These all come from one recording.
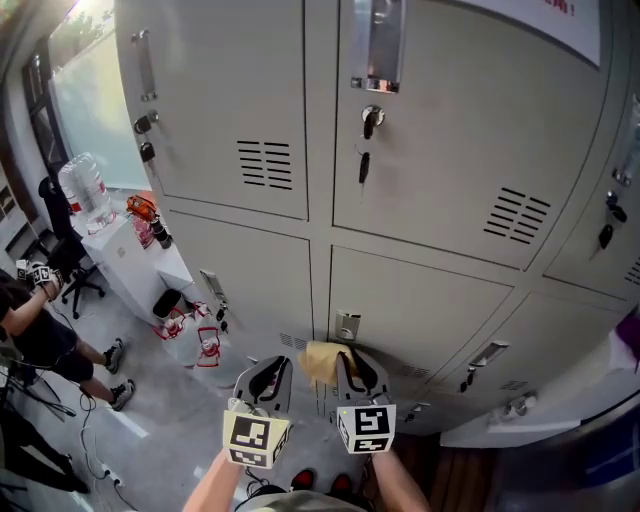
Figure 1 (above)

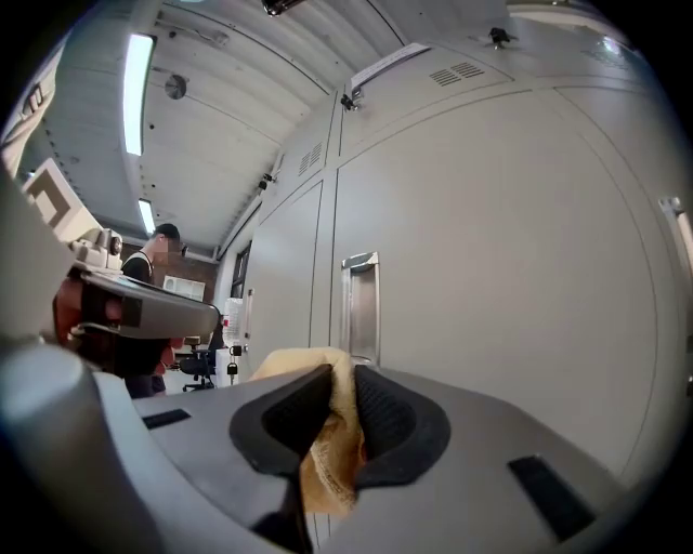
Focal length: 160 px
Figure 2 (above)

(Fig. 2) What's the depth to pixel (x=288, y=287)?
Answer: about 0.219 m
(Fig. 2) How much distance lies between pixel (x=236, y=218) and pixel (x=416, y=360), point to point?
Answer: about 3.183 m
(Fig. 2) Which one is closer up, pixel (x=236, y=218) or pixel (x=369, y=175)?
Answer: pixel (x=369, y=175)
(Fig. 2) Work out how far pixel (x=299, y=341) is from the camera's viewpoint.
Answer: about 0.182 m
